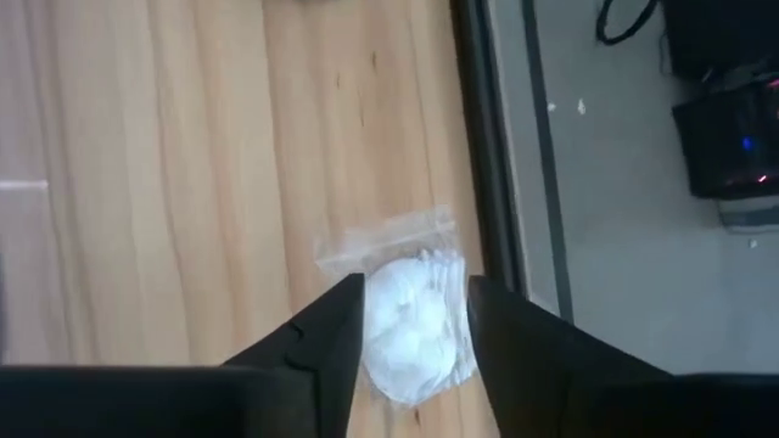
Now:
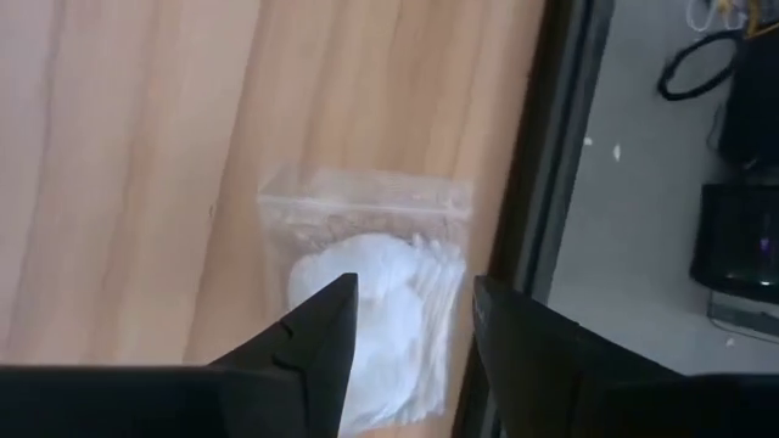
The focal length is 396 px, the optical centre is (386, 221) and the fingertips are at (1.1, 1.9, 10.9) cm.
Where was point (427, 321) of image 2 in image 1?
[450, 307]
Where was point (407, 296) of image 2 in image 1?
[430, 294]
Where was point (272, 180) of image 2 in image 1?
[319, 249]
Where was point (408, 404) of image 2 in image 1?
[456, 367]
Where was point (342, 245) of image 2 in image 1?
[377, 275]
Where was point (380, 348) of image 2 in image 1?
[423, 334]
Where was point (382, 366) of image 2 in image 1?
[428, 345]
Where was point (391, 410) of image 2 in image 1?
[445, 374]
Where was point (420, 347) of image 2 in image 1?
[451, 326]
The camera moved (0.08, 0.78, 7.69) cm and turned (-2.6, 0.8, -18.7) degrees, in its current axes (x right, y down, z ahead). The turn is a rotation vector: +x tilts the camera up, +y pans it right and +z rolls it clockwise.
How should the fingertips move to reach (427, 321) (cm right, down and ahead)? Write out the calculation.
In image 1: (450, 307)
Lens distortion: small
With the camera's turn undone = (450, 307) rotated by (2.6, -0.8, 18.7) degrees = (416, 303)
Parallax in y = 303 - 321 = -18 px
Pixels from centre = 303 - 221 = 82 px
Depth = (focal length × move down - pixels from centre × move ahead) / parallax = (396 × 0.78 - 82 × 7.69) / (-18) = (308.88 - 630.58) / (-18) = -321.7 / (-18) = 17.9 cm
Right of the camera = (x - centre x) × depth / focal length = (427 - 386) × 17.9 / 396 = 1.9 cm
Down from the camera = (y - centre y) × depth / focal length = (321 - 221) × 17.9 / 396 = 4.5 cm
Offset = (right, down, depth) - fingertips = (1.9, 4.5, 17.9) - (1.1, 1.9, 10.9) = (0.8, 2.6, 7.0) cm
Between the fingers? no
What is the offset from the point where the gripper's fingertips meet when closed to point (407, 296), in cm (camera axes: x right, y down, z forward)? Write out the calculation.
In image 1: (430, 294)
Lens distortion: small
With the camera's turn undone = (430, 294) rotated by (2.6, -0.8, 18.7) degrees = (402, 285)
Parallax in y = 285 - 296 = -11 px
Pixels from centre = 285 - 221 = 64 px
Depth = (focal length × move down - pixels from centre × move ahead) / parallax = (396 × 0.78 - 64 × 7.69) / (-11) = (308.88 - 492.16) / (-11) = -183.28 / (-11) = 16.7 cm
Right of the camera = (x - centre x) × depth / focal length = (407 - 386) × 16.7 / 396 = 0.9 cm
Down from the camera = (y - centre y) × depth / focal length = (296 - 221) × 16.7 / 396 = 3.2 cm
Offset = (right, down, depth) - fingertips = (0.9, 3.2, 16.7) - (1.1, 1.9, 10.9) = (-0.2, 1.3, 5.8) cm
Between the fingers? no
